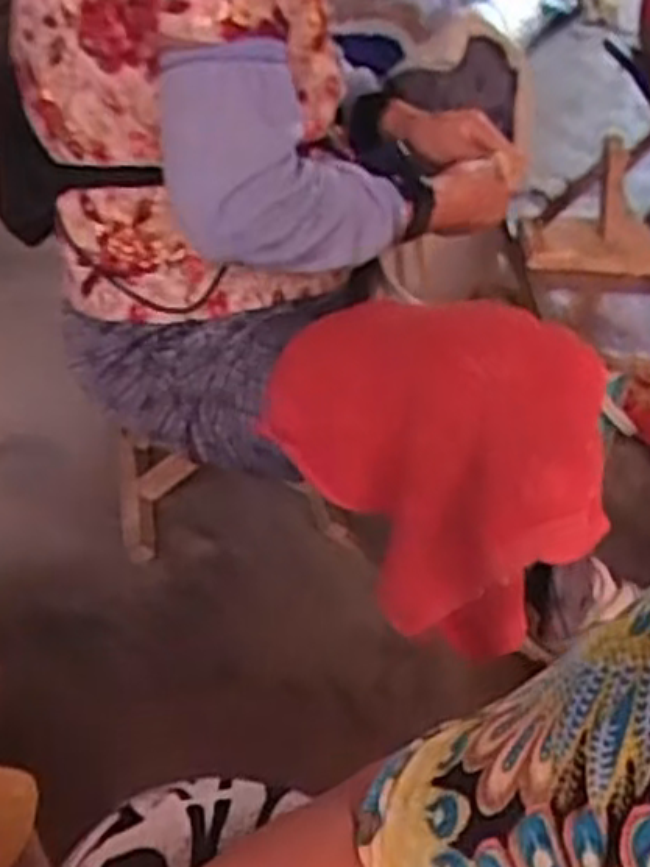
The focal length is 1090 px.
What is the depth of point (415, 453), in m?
0.825
